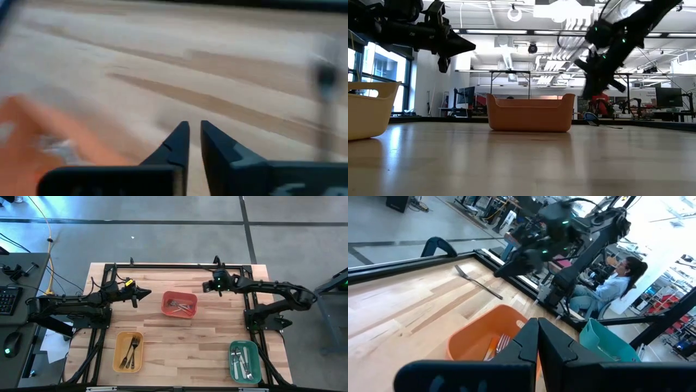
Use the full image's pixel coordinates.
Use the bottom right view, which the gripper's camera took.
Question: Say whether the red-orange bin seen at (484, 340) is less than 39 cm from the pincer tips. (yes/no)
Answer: Yes

